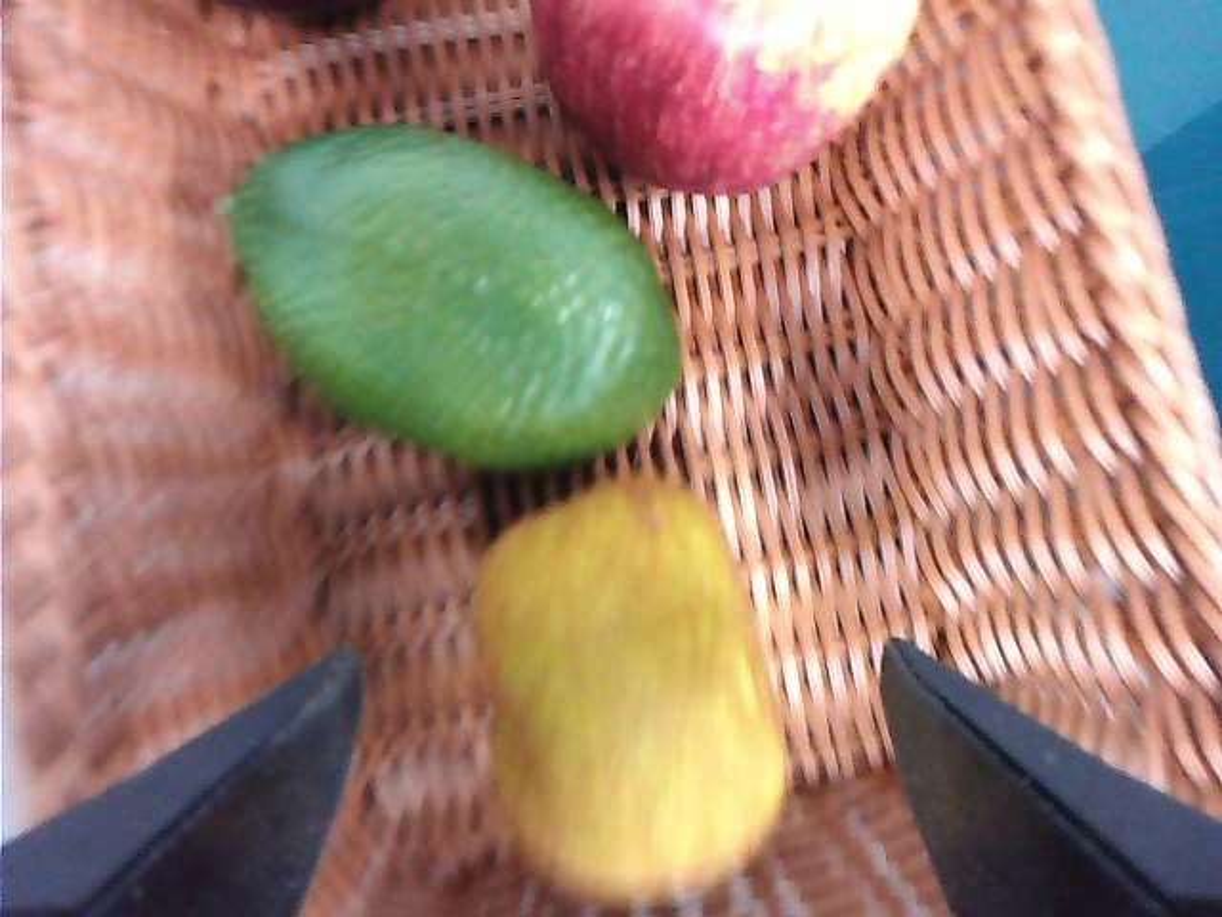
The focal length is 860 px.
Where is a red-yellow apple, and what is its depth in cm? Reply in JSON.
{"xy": [716, 75], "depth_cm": 14.5}
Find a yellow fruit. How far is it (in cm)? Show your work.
Position in the image: (631, 707)
Opposite edges: (491, 712), (771, 670)
Size in the image = sqrt((771 - 491)^2 + (712 - 670)^2) = 283 px
True size ≈ 5.0 cm
Distance = focal length * true size / size in the image = 860 * 5.0 / 283 = 15.2 cm
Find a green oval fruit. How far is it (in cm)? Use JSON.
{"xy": [459, 298], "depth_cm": 14.3}
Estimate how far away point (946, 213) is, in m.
0.178
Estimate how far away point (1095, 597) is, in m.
0.161
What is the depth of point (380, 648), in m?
0.183
